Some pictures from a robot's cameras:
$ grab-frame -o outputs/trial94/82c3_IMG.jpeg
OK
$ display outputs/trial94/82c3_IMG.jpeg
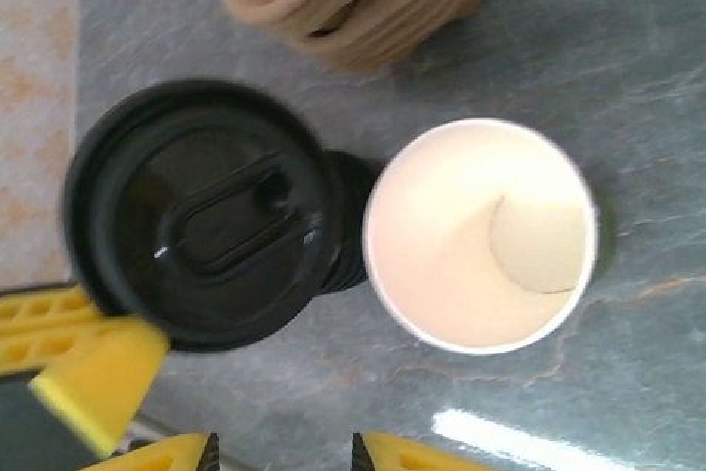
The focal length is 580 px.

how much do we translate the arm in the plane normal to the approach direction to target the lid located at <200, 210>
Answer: The sideways and vertical offset from the gripper's axis to the lid located at <200, 210> is 2.5 cm to the left and 0.6 cm up.
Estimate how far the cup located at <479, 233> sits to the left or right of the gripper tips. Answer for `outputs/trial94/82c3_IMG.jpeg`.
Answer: The off-center distance of the cup located at <479, 233> from the gripper centerline is 10.4 cm to the right.
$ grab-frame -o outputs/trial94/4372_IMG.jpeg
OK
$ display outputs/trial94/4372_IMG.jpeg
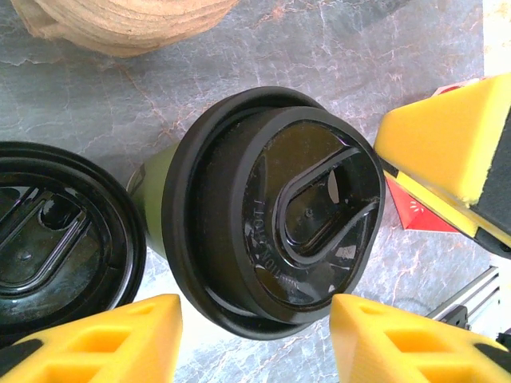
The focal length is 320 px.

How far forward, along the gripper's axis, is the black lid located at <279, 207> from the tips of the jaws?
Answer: The black lid located at <279, 207> lies ahead of the gripper tips, along the gripper axis, by 1.9 cm.
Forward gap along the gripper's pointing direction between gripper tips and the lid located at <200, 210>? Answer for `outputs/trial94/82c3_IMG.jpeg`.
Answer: The approach-axis offset between the TCP and the lid located at <200, 210> is 9.0 cm.
